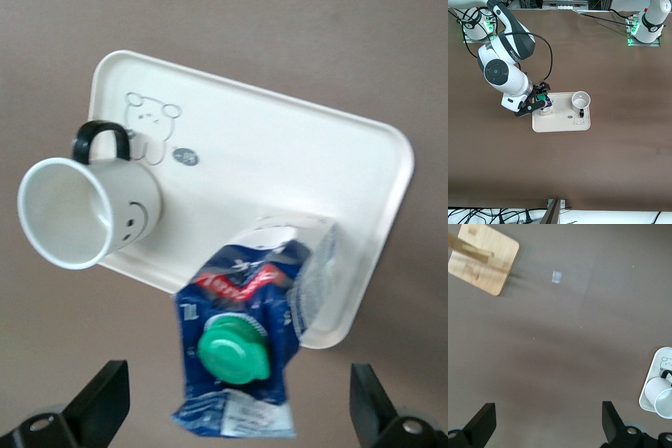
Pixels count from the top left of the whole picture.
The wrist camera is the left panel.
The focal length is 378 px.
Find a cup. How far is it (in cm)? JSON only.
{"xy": [92, 209], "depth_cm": 37.9}
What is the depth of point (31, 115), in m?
0.406
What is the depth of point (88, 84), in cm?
38.0
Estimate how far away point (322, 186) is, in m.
0.340
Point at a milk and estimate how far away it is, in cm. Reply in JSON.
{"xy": [238, 330], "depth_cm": 17.2}
